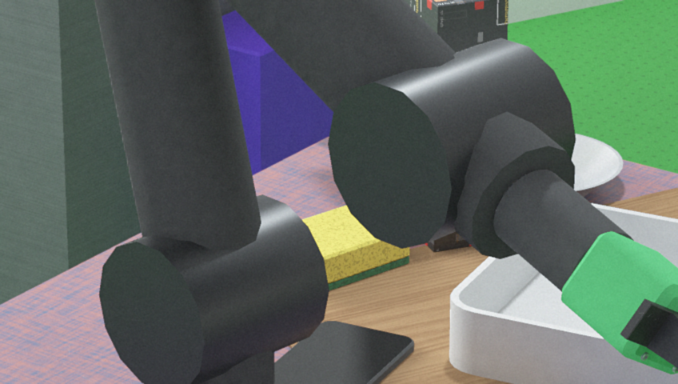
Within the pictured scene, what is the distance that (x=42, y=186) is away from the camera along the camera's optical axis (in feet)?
12.576

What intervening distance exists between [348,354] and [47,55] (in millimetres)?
1769

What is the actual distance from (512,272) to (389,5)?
1.617ft

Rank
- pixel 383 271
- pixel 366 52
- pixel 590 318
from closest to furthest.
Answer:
pixel 590 318, pixel 366 52, pixel 383 271

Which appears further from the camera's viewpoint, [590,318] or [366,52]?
[366,52]

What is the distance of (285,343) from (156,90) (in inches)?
7.68

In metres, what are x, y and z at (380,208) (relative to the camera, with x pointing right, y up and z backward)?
(0.025, -0.010, -1.680)

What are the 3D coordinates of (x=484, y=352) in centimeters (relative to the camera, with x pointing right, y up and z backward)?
(10.5, -11.5, -202.8)

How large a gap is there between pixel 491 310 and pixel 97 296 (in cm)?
30.4

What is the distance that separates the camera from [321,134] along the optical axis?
400.9 centimetres

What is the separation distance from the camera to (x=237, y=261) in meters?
1.794

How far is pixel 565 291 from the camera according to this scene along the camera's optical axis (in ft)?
5.199

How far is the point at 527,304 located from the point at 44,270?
1.825 m

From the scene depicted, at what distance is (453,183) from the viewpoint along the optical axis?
1.632 metres

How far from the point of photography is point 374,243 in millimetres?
2186

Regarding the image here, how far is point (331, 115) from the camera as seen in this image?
4021 millimetres

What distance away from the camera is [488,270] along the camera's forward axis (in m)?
2.096

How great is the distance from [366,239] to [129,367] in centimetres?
39.6

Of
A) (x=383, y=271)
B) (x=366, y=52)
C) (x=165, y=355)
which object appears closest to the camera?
(x=366, y=52)

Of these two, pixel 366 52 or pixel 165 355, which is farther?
pixel 165 355

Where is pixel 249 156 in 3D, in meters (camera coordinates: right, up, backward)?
(-0.123, 0.049, -3.910)

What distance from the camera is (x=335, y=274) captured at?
216.9 cm
